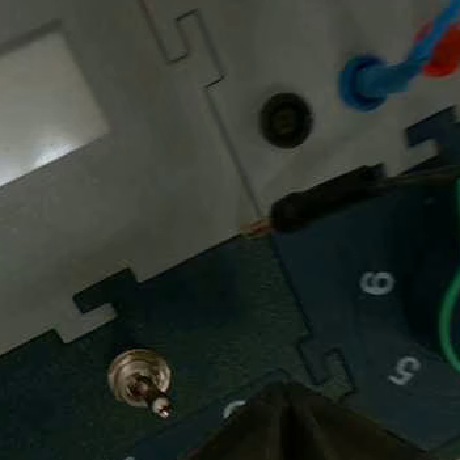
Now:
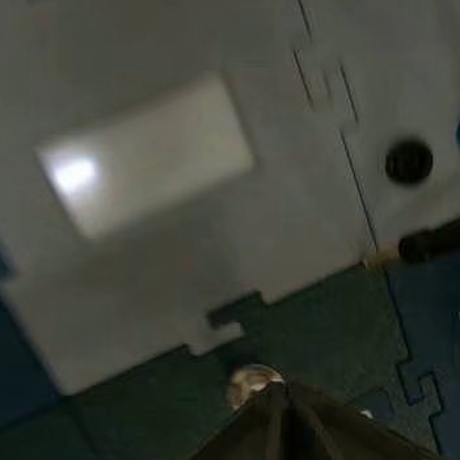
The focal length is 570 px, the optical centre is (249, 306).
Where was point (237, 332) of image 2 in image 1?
[111, 314]
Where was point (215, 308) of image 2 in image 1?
[83, 290]
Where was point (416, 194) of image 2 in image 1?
[298, 155]
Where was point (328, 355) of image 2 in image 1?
[217, 336]
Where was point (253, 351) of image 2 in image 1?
[131, 335]
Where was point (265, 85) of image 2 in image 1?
[110, 39]
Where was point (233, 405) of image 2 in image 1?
[116, 393]
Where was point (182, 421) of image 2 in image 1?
[60, 414]
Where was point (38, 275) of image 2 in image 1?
out of view
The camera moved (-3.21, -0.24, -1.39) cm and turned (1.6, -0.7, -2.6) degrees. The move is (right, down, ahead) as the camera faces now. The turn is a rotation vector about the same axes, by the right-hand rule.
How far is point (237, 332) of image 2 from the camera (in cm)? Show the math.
In image 1: (111, 314)
Lens distortion: small
Corrected for the turn = (111, 314) rotated by (-1.6, 0.7, 2.6) degrees = (118, 324)
Shift in x = 118 - 237 = -119 px
Pixels from centre = 118 - 249 = -131 px
Depth = (focal length * move right - pixels from centre * move ahead) / shift = (570 * (-3.21) - (-131) * (-1.39)) / (-119) = (-1829.7 - 182.09) / (-119) = -2011.79 / (-119) = 16.9 cm
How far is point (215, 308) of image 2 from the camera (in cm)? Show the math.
In image 1: (83, 290)
Lens distortion: small
Corrected for the turn = (83, 290) rotated by (-1.6, 0.7, 2.6) degrees = (91, 299)
Shift in x = 91 - 215 = -124 px
Pixels from centre = 91 - 249 = -158 px
Depth = (focal length * move right - pixels from centre * move ahead) / shift = (570 * (-3.21) - (-158) * (-1.39)) / (-124) = (-1829.7 - 219.62) / (-124) = -2049.32 / (-124) = 16.5 cm
